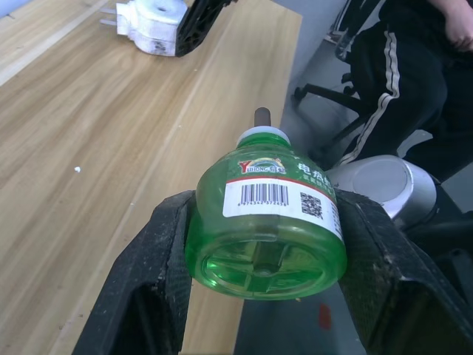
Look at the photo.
A laser rangefinder at the camera fires one pulse that strikes both the heater and the green liquid bottle seen at (269, 222). Does the reflection off the heater come back later?
=> yes
Which direction, right or left, must x grow across the image so that the heater gets a larger x than the green liquid bottle seen at (269, 222)?
=> left
Does a tool sliding straight from the green liquid bottle seen at (269, 222) to the heater move toward the image's left edge?
=> yes
Going from the bottom of the image toward the top, which do you get to later: the heater or the green liquid bottle seen at (269, 222)?
=> the heater
